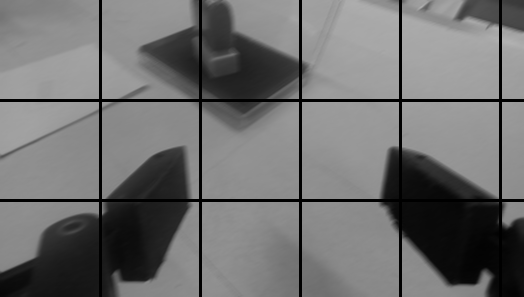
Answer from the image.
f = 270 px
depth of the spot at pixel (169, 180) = 3.2 inches.
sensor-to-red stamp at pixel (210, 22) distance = 7.6 inches.
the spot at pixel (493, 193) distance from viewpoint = 6.8 inches.
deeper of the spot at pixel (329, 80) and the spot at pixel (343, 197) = The spot at pixel (329, 80).
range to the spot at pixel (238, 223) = 5.9 inches.
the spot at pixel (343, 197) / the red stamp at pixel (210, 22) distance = 5.9 inches.
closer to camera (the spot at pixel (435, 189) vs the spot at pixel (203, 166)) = The spot at pixel (435, 189).
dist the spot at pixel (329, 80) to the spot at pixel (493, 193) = 5.8 inches.
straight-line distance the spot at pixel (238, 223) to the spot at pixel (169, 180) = 3.1 inches.
